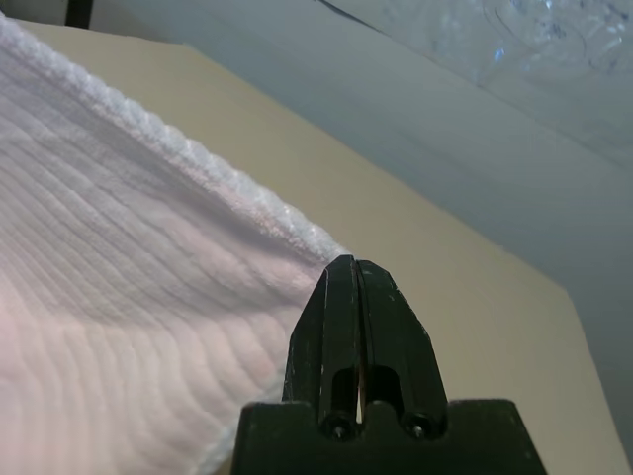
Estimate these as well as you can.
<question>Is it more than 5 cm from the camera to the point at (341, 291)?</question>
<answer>Yep</answer>
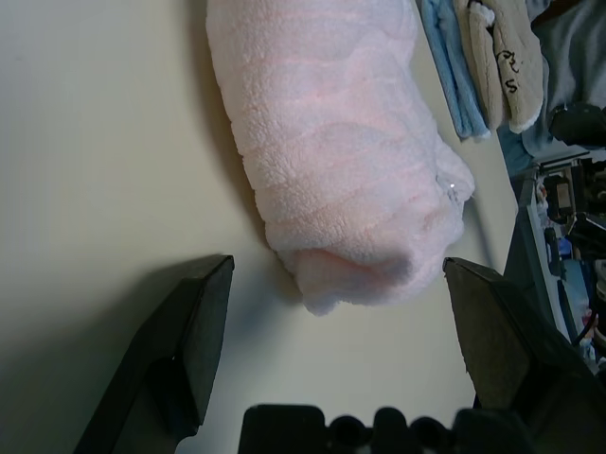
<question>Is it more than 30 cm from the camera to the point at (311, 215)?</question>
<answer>Nope</answer>
